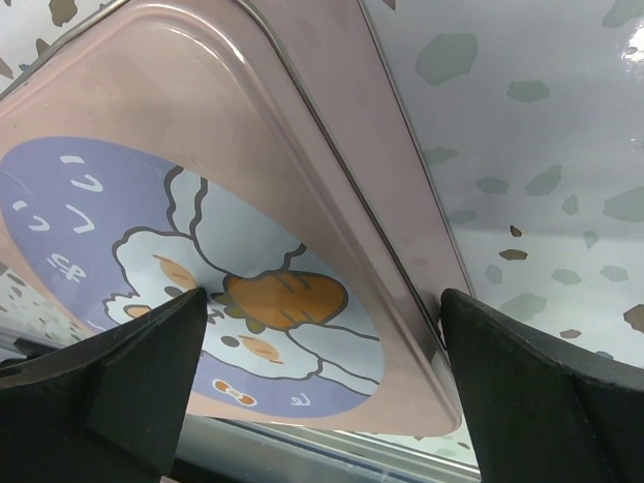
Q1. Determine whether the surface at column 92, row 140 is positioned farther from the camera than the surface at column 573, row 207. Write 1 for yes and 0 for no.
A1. 0

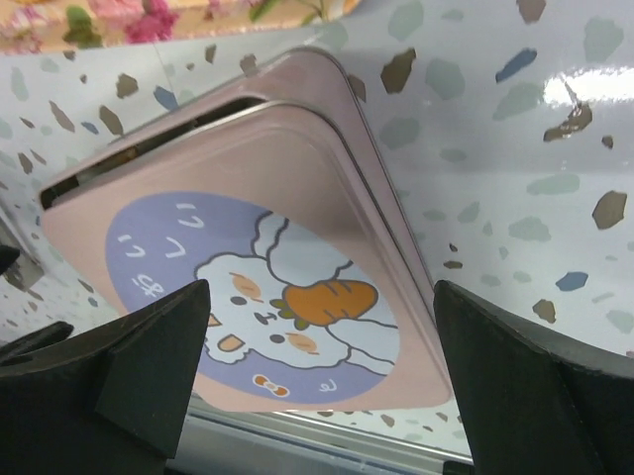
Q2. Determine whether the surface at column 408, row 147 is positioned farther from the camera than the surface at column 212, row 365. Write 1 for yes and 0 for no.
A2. 0

